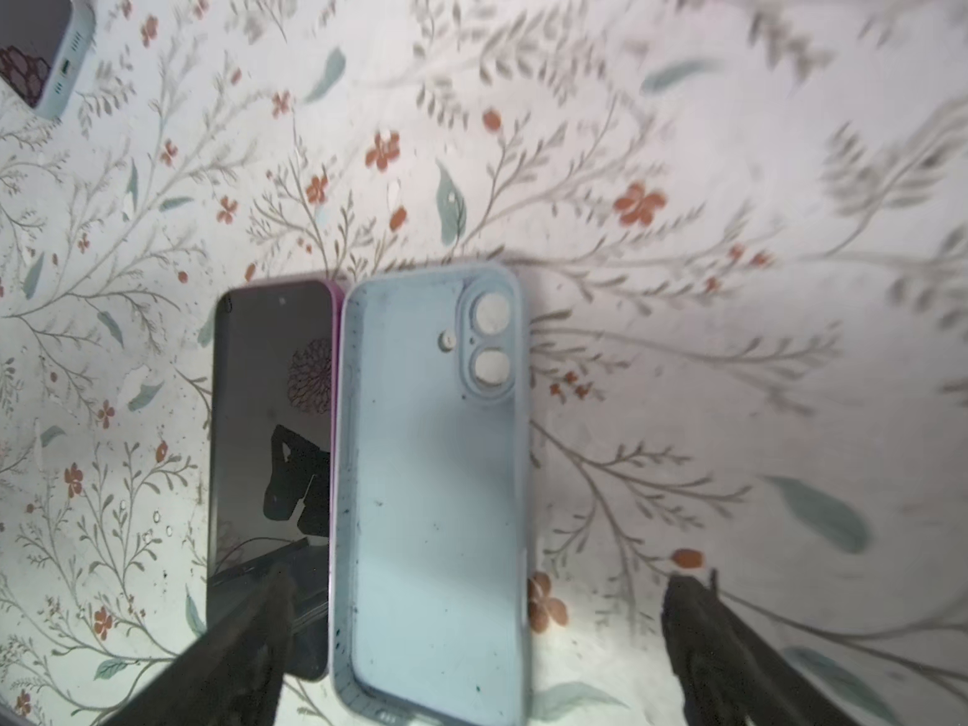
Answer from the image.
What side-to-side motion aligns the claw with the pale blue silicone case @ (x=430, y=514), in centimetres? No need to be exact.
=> 2 centimetres left
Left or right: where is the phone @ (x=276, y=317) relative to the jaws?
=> left
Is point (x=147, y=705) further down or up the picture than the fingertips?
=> down
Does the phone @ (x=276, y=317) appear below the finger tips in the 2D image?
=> no
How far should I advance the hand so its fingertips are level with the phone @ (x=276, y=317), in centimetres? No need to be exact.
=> 10 centimetres
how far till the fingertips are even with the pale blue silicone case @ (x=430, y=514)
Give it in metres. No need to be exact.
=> 0.05 metres
